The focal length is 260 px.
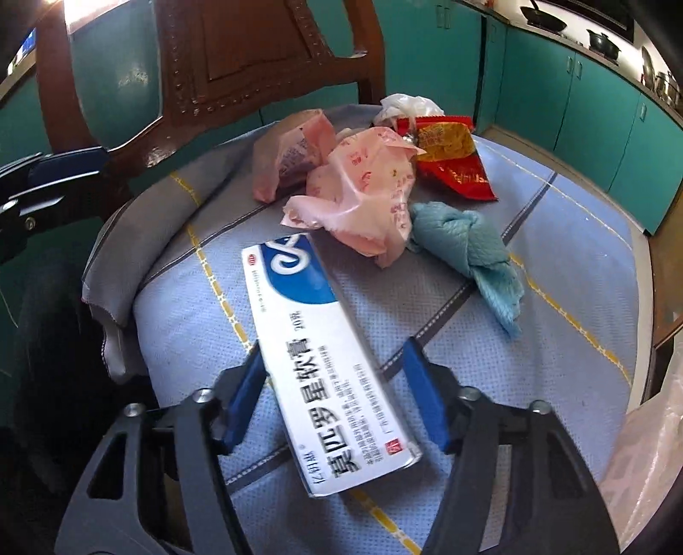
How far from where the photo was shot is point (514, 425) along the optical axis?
2.28 inches

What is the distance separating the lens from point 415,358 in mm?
100

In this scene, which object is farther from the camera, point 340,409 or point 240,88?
point 240,88

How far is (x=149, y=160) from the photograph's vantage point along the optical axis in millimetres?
169

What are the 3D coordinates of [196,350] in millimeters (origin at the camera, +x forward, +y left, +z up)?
(133, 83, -43)

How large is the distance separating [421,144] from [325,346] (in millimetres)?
177

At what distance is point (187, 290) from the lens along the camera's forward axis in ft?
0.529

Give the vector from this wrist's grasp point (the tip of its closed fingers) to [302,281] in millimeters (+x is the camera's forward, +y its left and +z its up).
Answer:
(-1, 18, 34)

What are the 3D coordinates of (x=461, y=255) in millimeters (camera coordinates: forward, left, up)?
(125, -64, 11)

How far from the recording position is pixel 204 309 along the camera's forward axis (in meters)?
0.150

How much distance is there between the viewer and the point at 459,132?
0.552ft

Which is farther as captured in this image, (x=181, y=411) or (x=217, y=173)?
(x=217, y=173)

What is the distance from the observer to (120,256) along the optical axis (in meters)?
0.161

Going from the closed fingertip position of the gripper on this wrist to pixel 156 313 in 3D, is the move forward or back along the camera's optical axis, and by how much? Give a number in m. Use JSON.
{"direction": "forward", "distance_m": 0.022}

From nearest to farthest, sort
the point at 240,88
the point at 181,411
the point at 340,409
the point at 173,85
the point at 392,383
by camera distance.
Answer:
the point at 181,411 → the point at 340,409 → the point at 392,383 → the point at 173,85 → the point at 240,88

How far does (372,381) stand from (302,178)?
164mm

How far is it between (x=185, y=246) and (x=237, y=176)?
10.0 cm

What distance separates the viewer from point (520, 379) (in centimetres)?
10.1

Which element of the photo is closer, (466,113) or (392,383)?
(392,383)

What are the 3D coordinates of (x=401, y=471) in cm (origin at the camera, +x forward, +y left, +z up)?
(8.7, -2.7, -8.2)

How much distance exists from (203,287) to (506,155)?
1.092 feet

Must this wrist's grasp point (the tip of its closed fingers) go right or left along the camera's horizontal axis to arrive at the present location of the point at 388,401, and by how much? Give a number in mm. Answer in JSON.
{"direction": "right", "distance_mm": 18}

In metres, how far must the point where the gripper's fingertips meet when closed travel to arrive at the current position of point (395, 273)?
0.056

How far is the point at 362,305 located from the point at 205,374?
0.313 ft

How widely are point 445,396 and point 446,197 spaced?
165mm

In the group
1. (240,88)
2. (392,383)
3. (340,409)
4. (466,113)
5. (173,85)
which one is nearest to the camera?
(340,409)

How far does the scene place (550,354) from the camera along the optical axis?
10.5cm
